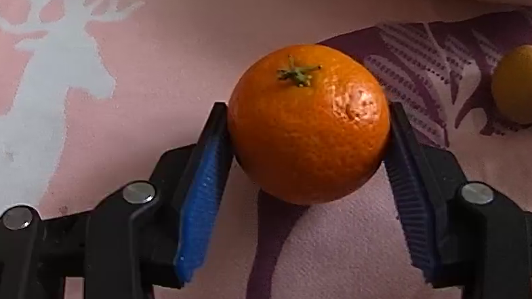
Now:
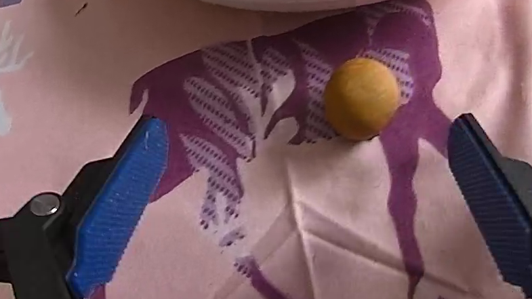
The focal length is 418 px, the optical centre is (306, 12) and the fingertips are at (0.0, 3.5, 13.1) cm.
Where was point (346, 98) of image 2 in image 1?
out of view
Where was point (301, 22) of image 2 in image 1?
[475, 13]
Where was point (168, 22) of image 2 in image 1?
out of view
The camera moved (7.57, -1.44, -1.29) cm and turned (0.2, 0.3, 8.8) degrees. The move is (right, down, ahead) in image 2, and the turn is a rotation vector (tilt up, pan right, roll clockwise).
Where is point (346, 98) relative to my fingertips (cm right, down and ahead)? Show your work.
In image 1: out of view, so can't triangulate
Depth by eye ≈ 14.1 cm
Right of the camera = (x - centre x) · depth / focal length = (346 - 306) · 14.1 / 418 = 1.3 cm
Down from the camera = (y - centre y) · depth / focal length = (98 - 12) · 14.1 / 418 = 2.9 cm
From the fingertips = (right, down, depth) - fingertips = (1.3, 2.9, 14.1) - (0.0, 3.5, 13.1) = (1.3, -0.6, 1.0) cm
Between the fingers? maybe
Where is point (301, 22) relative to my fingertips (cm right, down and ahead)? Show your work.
In image 1: (475, 13)
Lens distortion: small
Without the rotation = (475, 13) rotated by (-0.2, -0.3, -8.8) degrees = (471, -11)
Disparity in x = 471 - 301 = 170 px
Pixels from centre = 471 - 306 = 165 px
Depth = (focal length · move right - pixels from centre · move ahead) / disparity = (418 · 7.57 - 165 · (-1.29)) / 170 = (3164.26 - (-212.85)) / 170 = 3377.11 / 170 = 19.9 cm
Right of the camera = (x - centre x) · depth / focal length = (301 - 306) · 19.9 / 418 = -0.2 cm
Down from the camera = (y - centre y) · depth / focal length = (22 - 12) · 19.9 / 418 = 0.5 cm
From the fingertips = (right, down, depth) - fingertips = (-0.2, 0.5, 19.9) - (0.0, 3.5, 13.1) = (-0.2, -3.0, 6.8) cm
Between the fingers? no
